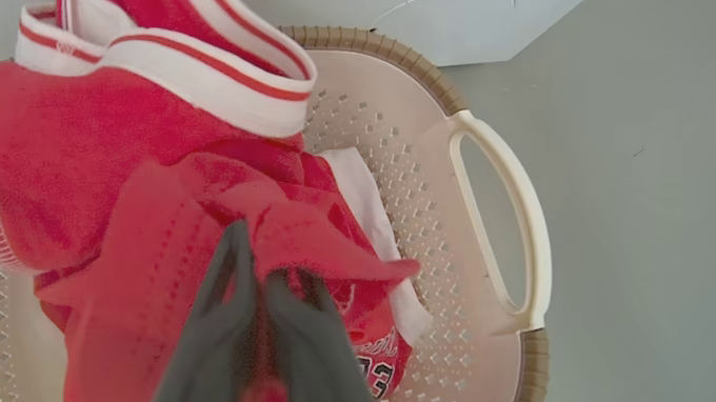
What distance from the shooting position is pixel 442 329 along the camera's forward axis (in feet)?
1.018

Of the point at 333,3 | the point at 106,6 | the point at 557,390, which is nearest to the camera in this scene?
the point at 106,6

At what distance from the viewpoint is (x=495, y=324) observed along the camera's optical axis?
11.04 inches

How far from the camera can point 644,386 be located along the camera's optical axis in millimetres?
445

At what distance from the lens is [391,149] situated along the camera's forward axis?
318 millimetres

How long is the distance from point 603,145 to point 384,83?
280 millimetres

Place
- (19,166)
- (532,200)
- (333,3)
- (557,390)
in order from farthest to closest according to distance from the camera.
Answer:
(557,390)
(333,3)
(532,200)
(19,166)

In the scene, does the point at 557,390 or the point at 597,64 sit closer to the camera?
the point at 557,390

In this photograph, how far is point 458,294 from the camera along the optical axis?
0.301 meters

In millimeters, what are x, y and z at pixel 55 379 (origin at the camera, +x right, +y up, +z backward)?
(-181, -109, -297)

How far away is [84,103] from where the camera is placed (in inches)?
5.69

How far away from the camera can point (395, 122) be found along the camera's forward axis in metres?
0.305

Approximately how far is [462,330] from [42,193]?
0.227 metres

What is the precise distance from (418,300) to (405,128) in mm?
103

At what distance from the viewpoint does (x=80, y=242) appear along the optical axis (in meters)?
0.140

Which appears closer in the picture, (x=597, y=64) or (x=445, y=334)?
(x=445, y=334)

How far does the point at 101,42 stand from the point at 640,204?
46.0 centimetres

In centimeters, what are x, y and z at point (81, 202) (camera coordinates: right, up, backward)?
(-8.0, -0.1, -14.1)

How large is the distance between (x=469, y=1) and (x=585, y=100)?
0.666ft

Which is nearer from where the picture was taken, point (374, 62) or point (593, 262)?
point (374, 62)

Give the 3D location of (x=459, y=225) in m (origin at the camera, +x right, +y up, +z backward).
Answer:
(0.054, -0.013, -0.294)

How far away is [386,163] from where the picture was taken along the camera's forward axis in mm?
325
